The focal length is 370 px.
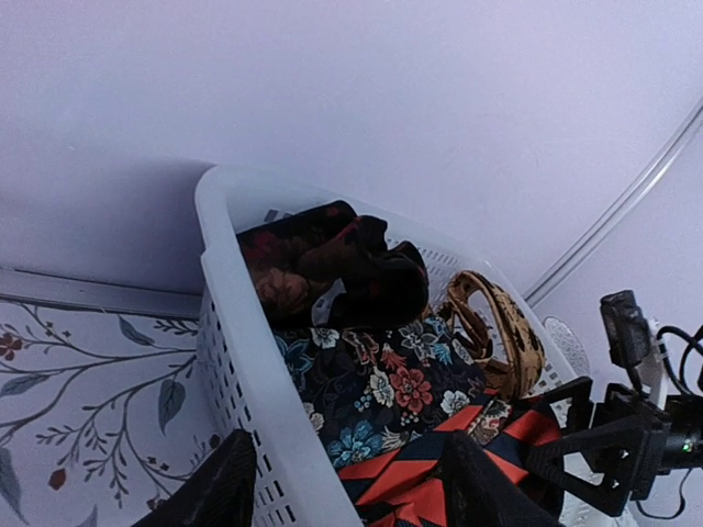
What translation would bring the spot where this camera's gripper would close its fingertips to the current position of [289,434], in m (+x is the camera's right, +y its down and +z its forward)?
(-0.019, 0.005, 0.017)

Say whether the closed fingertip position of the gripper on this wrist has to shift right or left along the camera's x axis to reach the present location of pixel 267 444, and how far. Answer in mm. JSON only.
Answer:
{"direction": "left", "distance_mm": 26}

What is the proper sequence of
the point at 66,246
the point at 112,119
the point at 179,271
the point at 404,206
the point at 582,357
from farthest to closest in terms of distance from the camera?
the point at 582,357
the point at 404,206
the point at 179,271
the point at 66,246
the point at 112,119

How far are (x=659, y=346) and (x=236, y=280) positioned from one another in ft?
0.868

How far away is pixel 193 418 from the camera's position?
0.178 metres

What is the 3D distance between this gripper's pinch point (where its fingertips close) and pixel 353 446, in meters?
0.091

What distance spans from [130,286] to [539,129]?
371mm

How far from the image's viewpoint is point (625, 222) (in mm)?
590

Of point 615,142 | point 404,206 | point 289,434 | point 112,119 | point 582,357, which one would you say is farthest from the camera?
point 582,357

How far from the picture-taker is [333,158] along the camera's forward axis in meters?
0.235

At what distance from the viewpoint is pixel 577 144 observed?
0.366 metres

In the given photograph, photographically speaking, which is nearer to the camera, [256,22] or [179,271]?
[256,22]

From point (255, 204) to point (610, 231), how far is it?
688 mm

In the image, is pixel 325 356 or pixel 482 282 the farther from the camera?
pixel 482 282

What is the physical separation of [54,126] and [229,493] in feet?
0.570

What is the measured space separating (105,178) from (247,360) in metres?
0.130

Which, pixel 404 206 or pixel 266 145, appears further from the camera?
pixel 404 206

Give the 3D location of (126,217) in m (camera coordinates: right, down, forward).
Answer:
(-0.129, -0.024, 0.192)

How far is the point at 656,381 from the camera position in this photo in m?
0.189

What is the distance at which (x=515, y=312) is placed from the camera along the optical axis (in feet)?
1.019

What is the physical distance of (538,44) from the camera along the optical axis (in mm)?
231

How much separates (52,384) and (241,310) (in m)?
0.111

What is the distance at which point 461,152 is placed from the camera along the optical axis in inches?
11.31

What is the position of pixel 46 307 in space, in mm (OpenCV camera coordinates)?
(-165, 27, 158)

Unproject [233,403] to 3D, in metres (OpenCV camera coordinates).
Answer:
(-0.052, 0.066, 0.156)

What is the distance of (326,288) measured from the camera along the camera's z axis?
200mm

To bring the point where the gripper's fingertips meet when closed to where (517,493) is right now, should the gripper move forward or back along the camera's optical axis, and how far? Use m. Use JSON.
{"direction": "back", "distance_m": 0.034}
